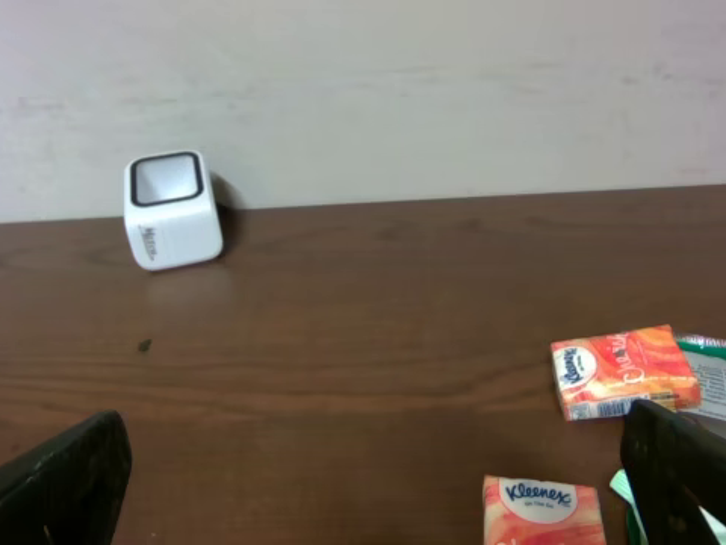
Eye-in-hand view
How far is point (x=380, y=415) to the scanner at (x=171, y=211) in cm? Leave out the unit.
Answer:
30
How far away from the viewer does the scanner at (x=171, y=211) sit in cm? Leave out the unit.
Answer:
48
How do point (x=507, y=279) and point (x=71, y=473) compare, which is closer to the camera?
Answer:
point (x=71, y=473)
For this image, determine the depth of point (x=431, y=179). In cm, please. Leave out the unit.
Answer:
61
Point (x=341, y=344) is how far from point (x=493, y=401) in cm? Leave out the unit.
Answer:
12
